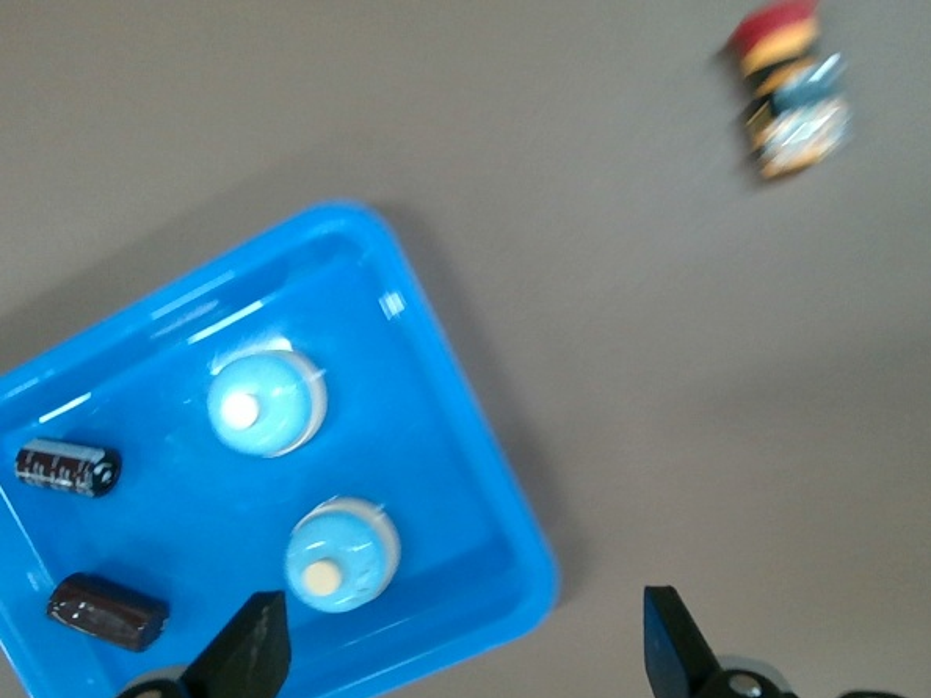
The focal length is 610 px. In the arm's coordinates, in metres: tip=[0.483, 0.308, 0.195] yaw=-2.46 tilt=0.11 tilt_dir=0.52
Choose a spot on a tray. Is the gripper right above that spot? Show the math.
Tray: pixel (503, 472)
Going straight down, the gripper lands at: (520, 447)
Error right in the picture ≈ -0.006 m
Error up in the picture ≈ -0.008 m
Picture right, in the arm's axes = (cos(yaw), sin(yaw)) = (cos(-2.46), sin(-2.46)) = (-0.777, -0.630)
Picture up, in the arm's axes = (-sin(yaw), cos(yaw)) = (0.630, -0.777)
Move = error right × picture right + error up × picture up = -0.006 × (-0.777, -0.630) + (-0.008) × (0.630, -0.777) = (0.000, 0.010) m
New position = tip + move = (0.483, 0.308) + (0.000, 0.010) = (0.483, 0.318) m
Distance to move = √(0.000² + 0.010²) = 0.010 m
Lined up (within 0.02 m)? 0.010 < 0.02, so yes
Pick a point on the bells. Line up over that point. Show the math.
Bells: pixel (267, 403)
Going straight down, the gripper lands at: (520, 447)
Error right in the picture ≈ -0.133 m
Error up in the picture ≈ 0.032 m
Picture right, in the arm's axes = (cos(yaw), sin(yaw)) = (cos(-2.46), sin(-2.46)) = (-0.777, -0.630)
Picture up, in the arm's axes = (-sin(yaw), cos(yaw)) = (0.630, -0.777)
Move = error right × picture right + error up × picture up = -0.133 × (-0.777, -0.630) + 0.032 × (0.630, -0.777) = (0.124, 0.059) m
New position = tip + move = (0.483, 0.308) + (0.124, 0.059) = (0.607, 0.367) m
Distance to move = √(0.124² + 0.059²) = 0.137 m
Lined up before the move (within 0.02 m)? 0.137 ≥ 0.02, so no
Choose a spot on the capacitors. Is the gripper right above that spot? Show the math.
Capacitors: pixel (68, 468)
Going straight down, the gripper lands at: (520, 447)
Error right in the picture ≈ -0.263 m
Error up in the picture ≈ -0.007 m
Picture right, in the arm's axes = (cos(yaw), sin(yaw)) = (cos(-2.46), sin(-2.46)) = (-0.777, -0.630)
Picture up, in the arm's axes = (-sin(yaw), cos(yaw)) = (0.630, -0.777)
Move = error right × picture right + error up × picture up = -0.263 × (-0.777, -0.630) + (-0.007) × (0.630, -0.777) = (0.200, 0.171) m
New position = tip + move = (0.483, 0.308) + (0.200, 0.171) = (0.683, 0.479) m
Distance to move = √(0.200² + 0.171²) = 0.263 m
Lined up (within 0.02 m)? 0.263 ≥ 0.02, so no
